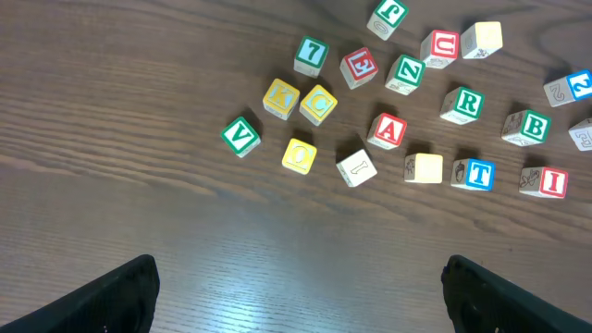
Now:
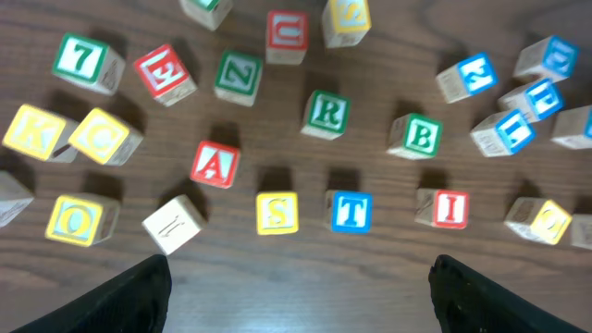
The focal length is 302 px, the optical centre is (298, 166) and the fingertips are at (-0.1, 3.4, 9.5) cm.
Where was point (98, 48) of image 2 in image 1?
[323, 46]
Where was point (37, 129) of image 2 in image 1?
[282, 94]
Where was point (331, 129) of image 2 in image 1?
[470, 114]
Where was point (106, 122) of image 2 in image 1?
[324, 94]
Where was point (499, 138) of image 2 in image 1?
out of view
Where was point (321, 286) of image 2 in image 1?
[445, 230]
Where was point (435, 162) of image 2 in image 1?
[537, 150]
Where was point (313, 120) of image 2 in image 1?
[458, 107]
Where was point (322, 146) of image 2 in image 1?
[453, 129]
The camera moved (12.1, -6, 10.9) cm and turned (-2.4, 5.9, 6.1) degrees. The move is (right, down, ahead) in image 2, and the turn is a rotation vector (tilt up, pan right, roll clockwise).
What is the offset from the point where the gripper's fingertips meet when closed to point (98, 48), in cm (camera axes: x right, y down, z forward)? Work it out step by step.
Same point in image 1: (323, 46)
Lens distortion: small
Corrected for the turn = (323, 46) rotated by (2.4, -5.9, -6.1) degrees = (278, 31)
Disparity in x = 278 - 98 = 180 px
Pixels from centre = 278 - 298 = -20 px
Depth = (focal length × move right - pixels from centre × move ahead) / disparity = (302 × 12.1 - (-20) × 10.9) / 180 = (3654.2 - (-218)) / 180 = 3872.2 / 180 = 21.5 cm
Right of the camera ≈ -14.5 cm
Down from the camera ≈ -8.6 cm
Offset = (right, down, depth) - fingertips = (-14.5, -8.6, 21.5) - (-0.1, 3.4, 9.5) = (-14.4, -12.0, 12.0) cm
Between the fingers? no
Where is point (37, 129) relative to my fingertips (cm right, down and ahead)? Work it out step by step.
Same point in image 1: (282, 94)
Lens distortion: small
Corrected for the turn = (282, 94) rotated by (2.4, -5.9, -6.1) degrees = (242, 83)
Disparity in x = 242 - 37 = 205 px
Pixels from centre = 242 - 298 = -56 px
Depth = (focal length × move right - pixels from centre × move ahead) / disparity = (302 × 12.1 - (-56) × 10.9) / 205 = (3654.2 - (-610.4)) / 205 = 4264.6 / 205 = 20.8 cm
Right of the camera ≈ -18.3 cm
Down from the camera ≈ -2.6 cm
Offset = (right, down, depth) - fingertips = (-18.3, -2.6, 20.8) - (-0.1, 3.4, 9.5) = (-18.2, -6.0, 11.3) cm
Between the fingers? no
